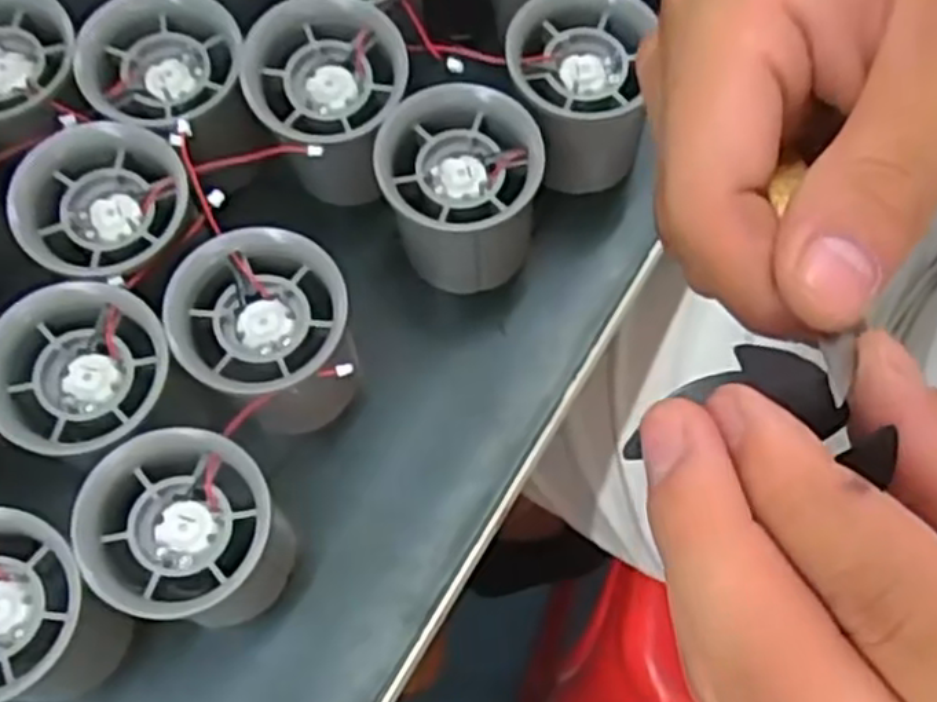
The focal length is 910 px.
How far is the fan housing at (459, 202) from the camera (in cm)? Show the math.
Edge pixels: (459, 82), (459, 296)
True span: about 7.7 cm
Span in the image = 296 - 82 = 214 px
Depth = focal length * true span / span in the image = 910 * 7.7 / 214 = 32.7 cm
